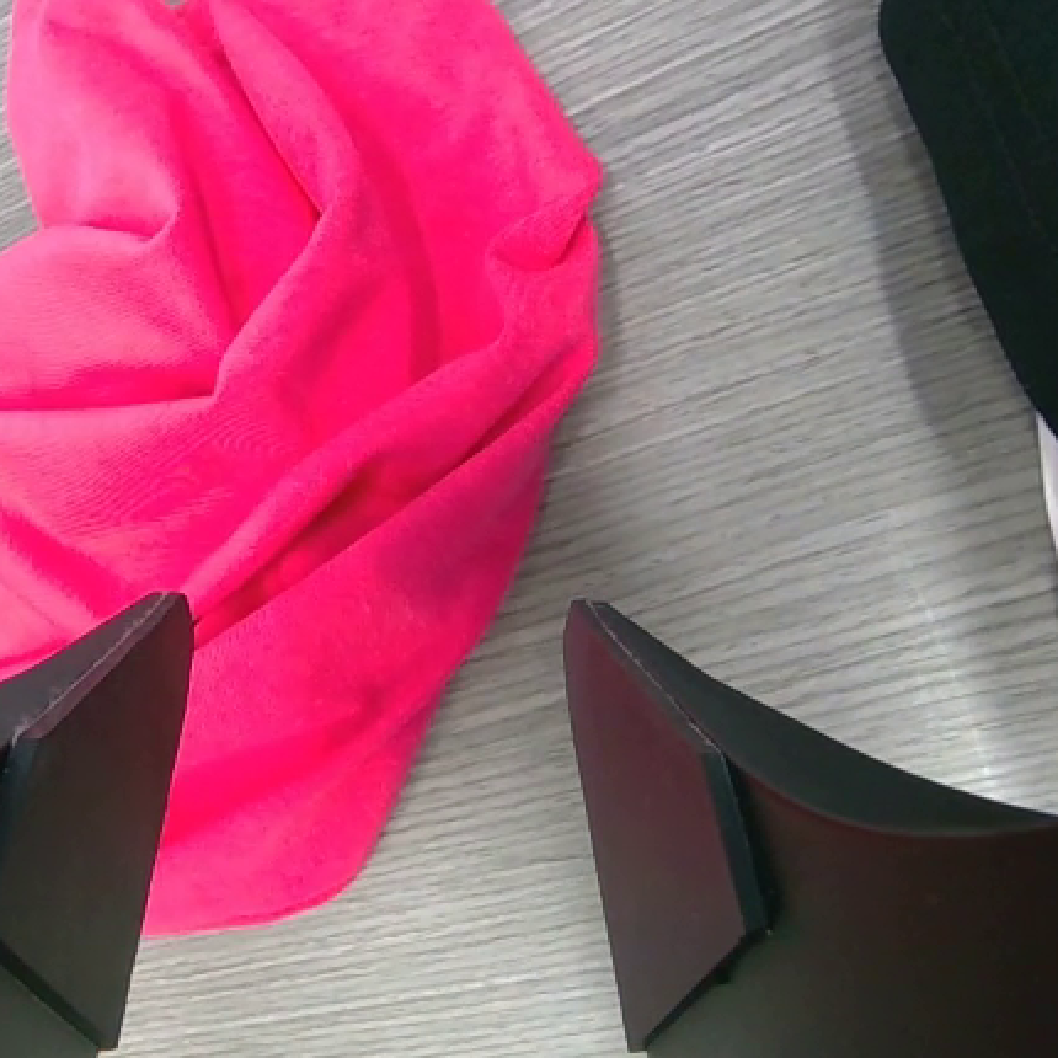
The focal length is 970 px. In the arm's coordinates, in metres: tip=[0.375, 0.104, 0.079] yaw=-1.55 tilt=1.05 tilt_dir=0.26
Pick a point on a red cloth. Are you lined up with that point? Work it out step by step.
Red cloth: pixel (279, 357)
Where the gripper would land if lowered vertically: (467, 628)
Error right in the image: about -0.031 m
Error up in the image: about 0.053 m
Image right, in the arm's axes = (cos(yaw), sin(yaw)) = (cos(-1.55), sin(-1.55)) = (0.021, -1.000)
Image up, in the arm's axes = (-sin(yaw), cos(yaw)) = (1.000, 0.021)
Move = error right * image right + error up * image up = -0.031 * (0.021, -1.000) + 0.053 * (1.000, 0.021) = (0.052, 0.032) m
Target = tip + move = (0.375, 0.104) + (0.052, 0.032) = (0.427, 0.136) m
Length of the move = sqrt(0.052^2 + 0.032^2) = 0.061 m
Lined up (within 0.02 m)? 0.061 >= 0.02, so no
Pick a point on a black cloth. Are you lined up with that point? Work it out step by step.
Black cloth: pixel (1029, 30)
Where the gripper would land if lowered vertically: (467, 628)
Error right in the image: about 0.097 m
Error up in the image: about 0.088 m
Image right, in the arm's axes = (cos(yaw), sin(yaw)) = (cos(-1.55), sin(-1.55)) = (0.021, -1.000)
Image up, in the arm's axes = (-sin(yaw), cos(yaw)) = (1.000, 0.021)
Move = error right * image right + error up * image up = 0.097 * (0.021, -1.000) + 0.088 * (1.000, 0.021) = (0.090, -0.095) m
Target = tip + move = (0.375, 0.104) + (0.090, -0.095) = (0.465, 0.009) m
Length of the move = sqrt(0.090^2 + (-0.095)^2) = 0.131 m
Lined up (within 0.02 m)? 0.131 >= 0.02, so no
